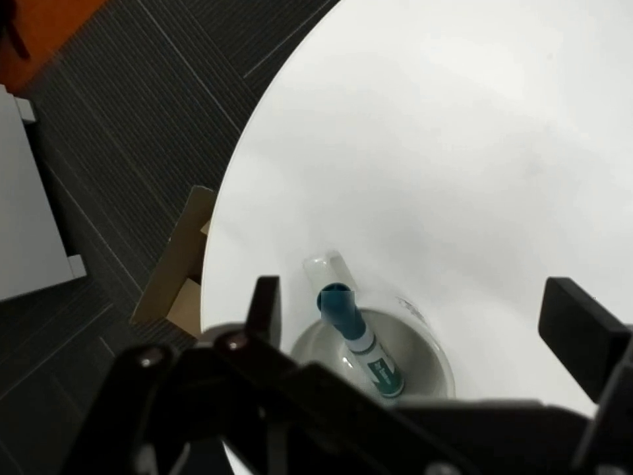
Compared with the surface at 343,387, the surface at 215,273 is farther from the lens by 27.9 centimeters.
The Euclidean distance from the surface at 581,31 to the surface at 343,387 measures 31.2 centimeters.
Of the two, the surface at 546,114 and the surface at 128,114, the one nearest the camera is the surface at 546,114.
